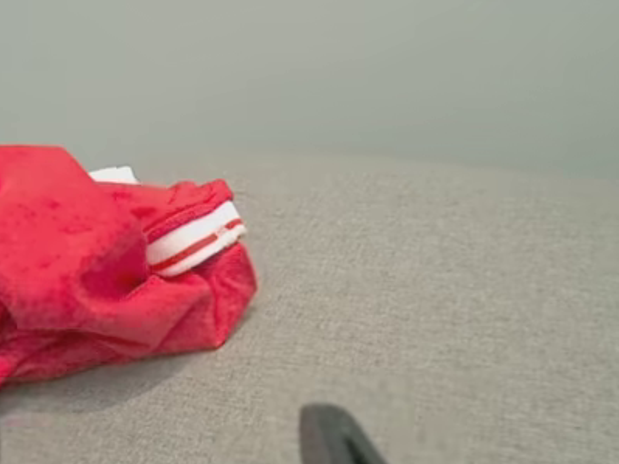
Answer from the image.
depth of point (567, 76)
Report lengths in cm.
Roughly 74.3 centimeters
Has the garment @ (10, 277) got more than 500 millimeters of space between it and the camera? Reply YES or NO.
NO
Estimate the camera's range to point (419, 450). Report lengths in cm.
Roughly 24.6 centimeters
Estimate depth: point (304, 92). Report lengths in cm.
Roughly 79.1 centimeters
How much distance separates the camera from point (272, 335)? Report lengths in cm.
Roughly 30.3 centimeters
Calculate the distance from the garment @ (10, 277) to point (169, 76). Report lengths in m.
Roughly 0.592 meters
